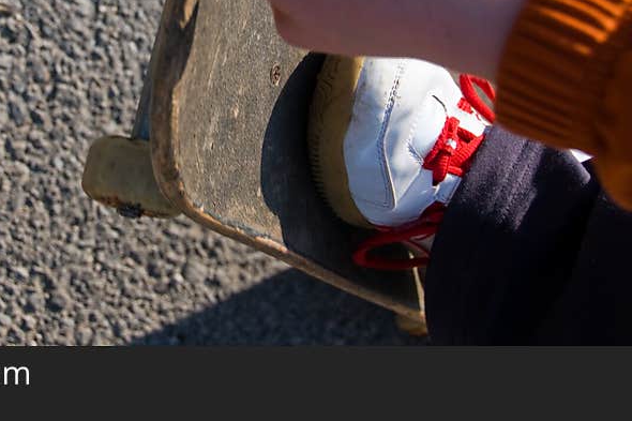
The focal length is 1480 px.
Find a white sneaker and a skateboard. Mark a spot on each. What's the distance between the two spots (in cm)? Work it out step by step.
White sneaker: at (394, 146), depth: about 71.9 cm
Skateboard: at (237, 126), depth: about 65.6 cm
Gap across the image: about 8.1 cm
Depth gap = 71.9 - 65.6 = 6.3 cm
Straight-line distance = sqrt(gap across the image^2 + depth gap^2) = sqrt(8.1^2 + 6.3^2) = 10.3 cm
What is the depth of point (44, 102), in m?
0.855
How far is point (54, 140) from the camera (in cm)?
85.0
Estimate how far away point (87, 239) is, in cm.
84.1
